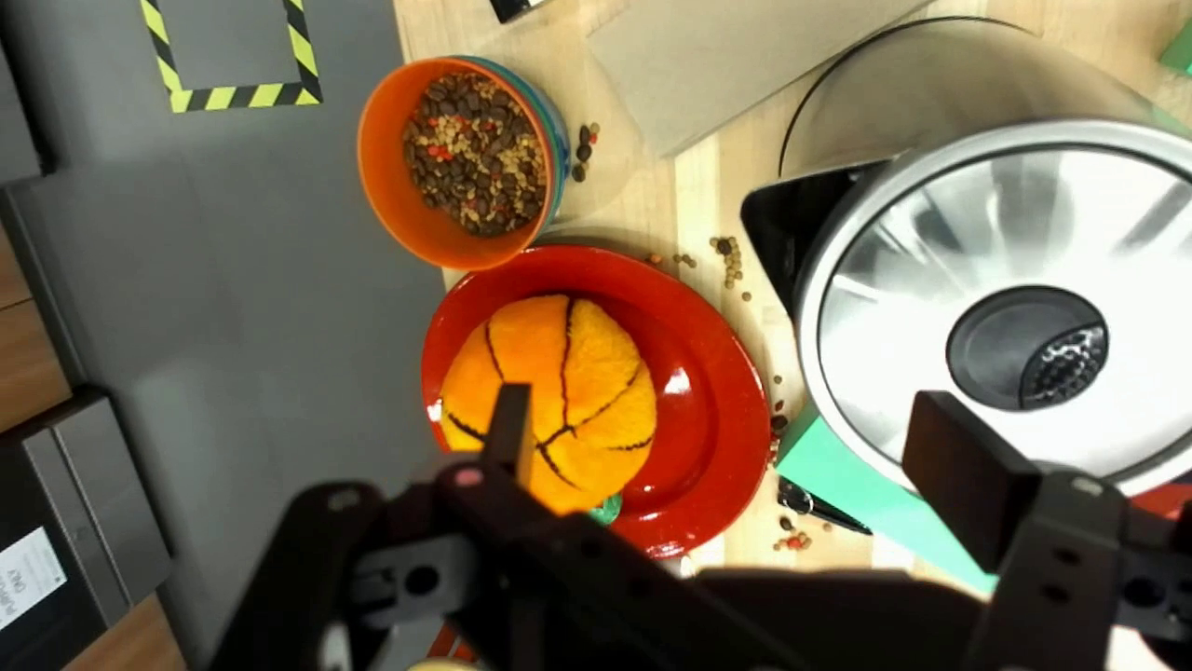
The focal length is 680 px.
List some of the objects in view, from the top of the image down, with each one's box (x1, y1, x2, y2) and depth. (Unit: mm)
1. silver pot with lid: [742, 19, 1192, 495]; 174 mm
2. orange bowl: [358, 58, 559, 270]; 426 mm
3. red plate: [422, 245, 770, 558]; 480 mm
4. orange plush pumpkin: [441, 295, 657, 514]; 401 mm
5. black pen: [778, 476, 872, 535]; 479 mm

